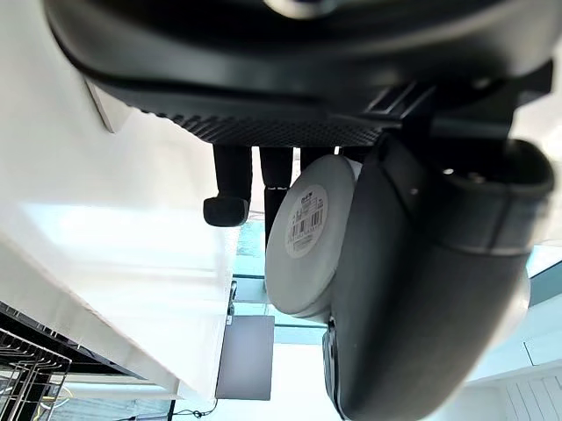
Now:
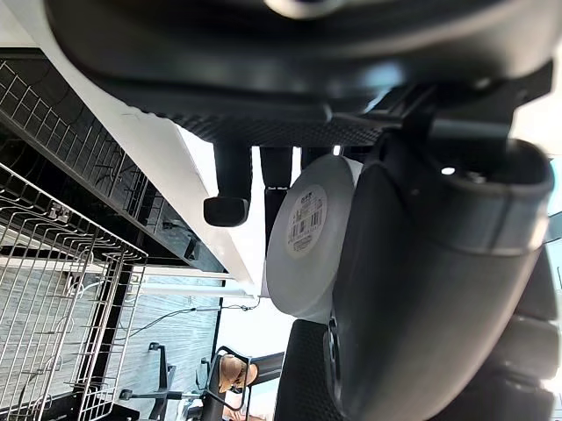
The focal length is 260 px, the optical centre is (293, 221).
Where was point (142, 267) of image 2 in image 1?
[62, 377]
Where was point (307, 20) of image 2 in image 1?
on the gripper
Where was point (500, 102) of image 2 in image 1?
on the gripper
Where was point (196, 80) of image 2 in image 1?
on the gripper
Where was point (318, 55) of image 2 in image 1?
on the gripper
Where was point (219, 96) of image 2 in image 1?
on the gripper
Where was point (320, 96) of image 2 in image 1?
on the gripper
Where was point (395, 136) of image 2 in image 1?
on the gripper
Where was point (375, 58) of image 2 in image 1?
on the gripper
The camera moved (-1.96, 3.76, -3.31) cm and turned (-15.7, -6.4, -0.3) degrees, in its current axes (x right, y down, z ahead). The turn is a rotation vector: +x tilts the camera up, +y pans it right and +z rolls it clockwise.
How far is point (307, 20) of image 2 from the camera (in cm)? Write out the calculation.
Same point in image 1: it moves with the camera, so can't triangulate
Estimated depth: about 3.8 cm
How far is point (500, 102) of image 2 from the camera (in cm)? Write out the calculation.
Same point in image 1: it moves with the camera, so can't triangulate
Estimated depth: about 4.4 cm
